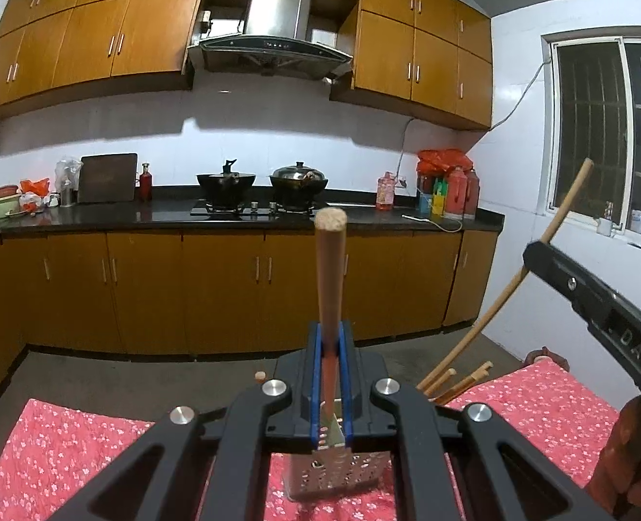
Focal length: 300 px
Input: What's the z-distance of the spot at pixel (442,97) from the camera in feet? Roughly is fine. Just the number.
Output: 5
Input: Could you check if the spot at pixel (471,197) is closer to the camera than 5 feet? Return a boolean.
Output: False
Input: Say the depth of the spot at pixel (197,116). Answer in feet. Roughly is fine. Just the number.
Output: 5
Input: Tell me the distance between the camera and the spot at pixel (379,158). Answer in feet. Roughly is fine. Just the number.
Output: 7
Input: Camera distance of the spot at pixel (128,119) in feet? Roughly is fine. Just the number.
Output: 5
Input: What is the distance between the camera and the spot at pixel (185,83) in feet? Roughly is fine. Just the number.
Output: 5
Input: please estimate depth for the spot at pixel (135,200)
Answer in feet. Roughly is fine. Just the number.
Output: 5
